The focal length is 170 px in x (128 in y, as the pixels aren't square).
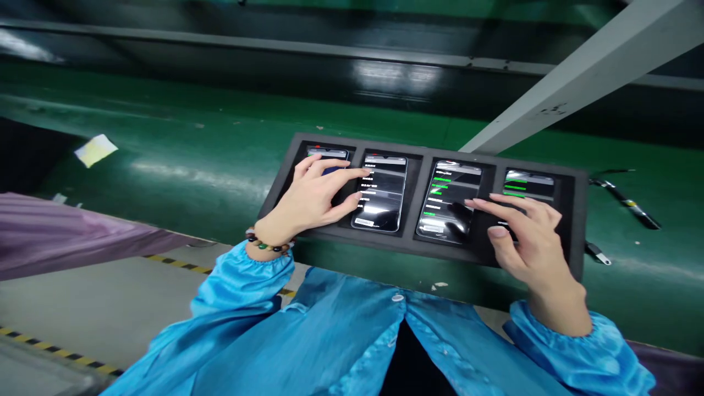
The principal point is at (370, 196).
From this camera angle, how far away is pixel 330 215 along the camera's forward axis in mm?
233

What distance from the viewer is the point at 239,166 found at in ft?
1.372

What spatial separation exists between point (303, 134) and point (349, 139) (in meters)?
0.085

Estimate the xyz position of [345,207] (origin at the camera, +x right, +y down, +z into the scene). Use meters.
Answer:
(-0.034, 0.020, 0.237)

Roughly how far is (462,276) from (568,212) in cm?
22.3

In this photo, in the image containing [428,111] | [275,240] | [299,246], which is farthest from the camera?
[428,111]

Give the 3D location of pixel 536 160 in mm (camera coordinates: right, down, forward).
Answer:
(407, -118, 416)

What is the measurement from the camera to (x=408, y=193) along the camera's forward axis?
0.294m

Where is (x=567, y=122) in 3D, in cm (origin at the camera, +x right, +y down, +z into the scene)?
(45.5, -22.7, 39.1)

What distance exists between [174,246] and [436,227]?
1.785m

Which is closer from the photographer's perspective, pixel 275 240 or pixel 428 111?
pixel 275 240

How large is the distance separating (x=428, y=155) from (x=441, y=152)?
24mm

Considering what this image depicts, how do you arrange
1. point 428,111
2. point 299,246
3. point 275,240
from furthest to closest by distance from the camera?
point 428,111 > point 299,246 > point 275,240

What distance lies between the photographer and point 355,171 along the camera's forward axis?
0.233 m

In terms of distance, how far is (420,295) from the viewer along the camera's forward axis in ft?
1.051

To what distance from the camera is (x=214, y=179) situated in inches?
16.28

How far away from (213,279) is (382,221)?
0.271m

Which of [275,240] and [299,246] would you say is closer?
[275,240]

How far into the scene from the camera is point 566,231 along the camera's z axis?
25.1 centimetres

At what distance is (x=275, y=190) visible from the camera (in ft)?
0.964

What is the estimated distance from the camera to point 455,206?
0.990ft

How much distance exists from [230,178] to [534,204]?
22.89 inches
